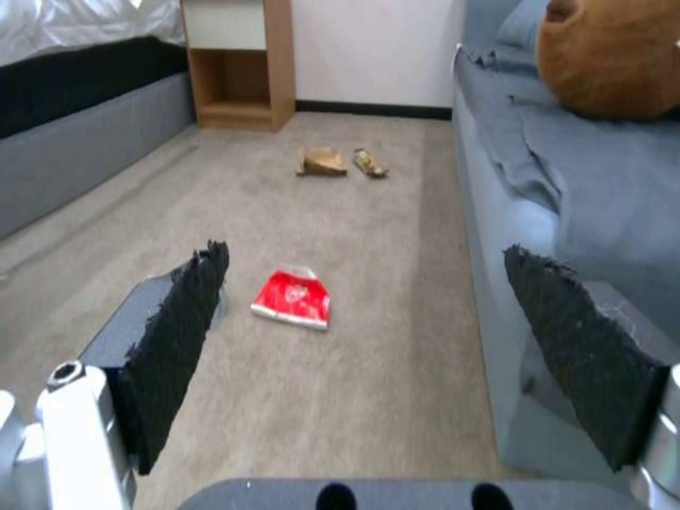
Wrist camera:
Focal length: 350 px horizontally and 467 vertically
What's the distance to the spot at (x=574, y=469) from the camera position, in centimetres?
48.0 cm
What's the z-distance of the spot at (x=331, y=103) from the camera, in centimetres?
186.4 cm
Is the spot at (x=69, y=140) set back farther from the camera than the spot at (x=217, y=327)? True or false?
True
